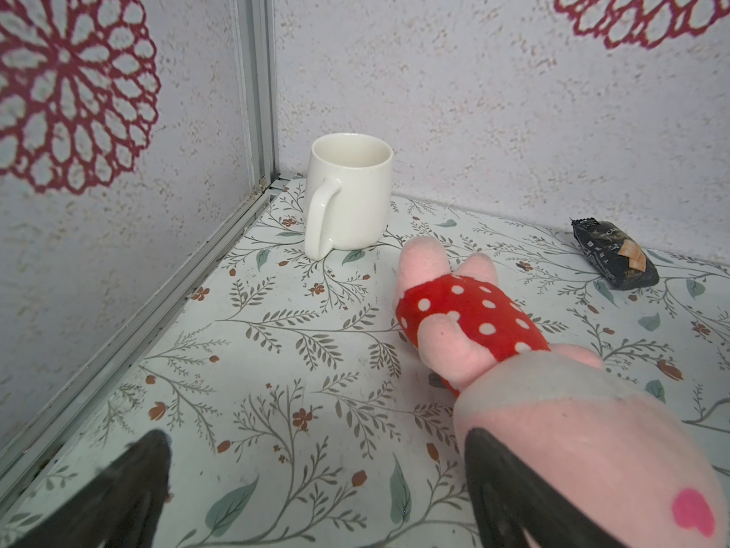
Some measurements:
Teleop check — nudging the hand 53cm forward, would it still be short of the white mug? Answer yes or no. no
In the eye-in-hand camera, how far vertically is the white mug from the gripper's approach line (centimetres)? up: 2.6cm
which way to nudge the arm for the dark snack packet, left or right right
